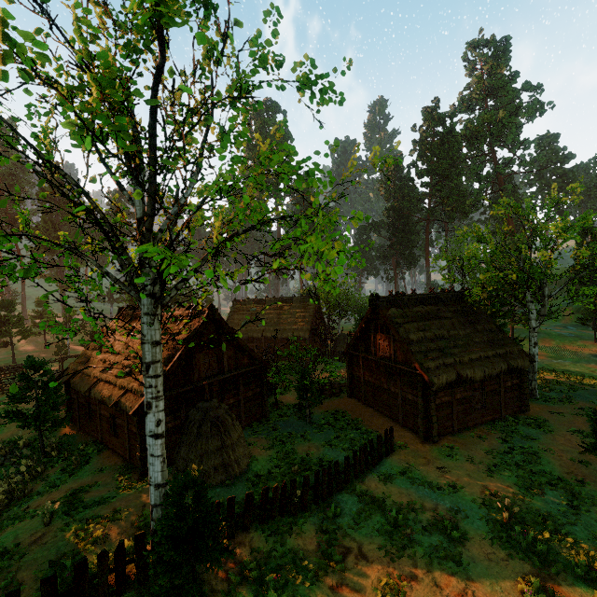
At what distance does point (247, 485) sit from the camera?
1298 centimetres

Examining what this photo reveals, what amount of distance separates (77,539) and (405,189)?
70.1 meters

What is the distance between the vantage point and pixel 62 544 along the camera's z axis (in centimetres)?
946

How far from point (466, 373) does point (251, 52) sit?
1762 cm

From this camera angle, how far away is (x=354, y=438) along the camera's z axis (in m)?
16.7

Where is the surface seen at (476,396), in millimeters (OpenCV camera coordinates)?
(10464, 5795, 17578)

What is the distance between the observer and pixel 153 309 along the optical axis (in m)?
8.54

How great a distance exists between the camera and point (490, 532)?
33.1ft

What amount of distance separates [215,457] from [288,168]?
39.8 feet

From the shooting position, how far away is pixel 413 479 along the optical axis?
13.0 metres

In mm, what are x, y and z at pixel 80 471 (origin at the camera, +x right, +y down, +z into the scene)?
(-11151, 8858, 15281)

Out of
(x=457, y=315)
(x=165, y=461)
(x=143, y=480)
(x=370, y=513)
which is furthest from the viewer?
(x=457, y=315)

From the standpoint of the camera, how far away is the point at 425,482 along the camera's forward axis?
12820mm

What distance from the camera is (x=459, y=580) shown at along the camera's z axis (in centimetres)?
852

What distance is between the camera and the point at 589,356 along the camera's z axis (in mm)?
34000

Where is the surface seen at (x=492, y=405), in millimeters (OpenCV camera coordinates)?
(11733, 6474, 18094)

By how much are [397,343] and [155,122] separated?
660 inches

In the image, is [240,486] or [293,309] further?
[293,309]

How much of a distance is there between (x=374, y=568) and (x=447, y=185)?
2550 inches

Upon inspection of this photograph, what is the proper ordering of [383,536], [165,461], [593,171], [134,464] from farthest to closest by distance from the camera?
1. [593,171]
2. [134,464]
3. [383,536]
4. [165,461]

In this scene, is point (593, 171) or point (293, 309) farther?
point (593, 171)

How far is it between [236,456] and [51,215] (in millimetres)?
73878

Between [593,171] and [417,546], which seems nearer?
[417,546]
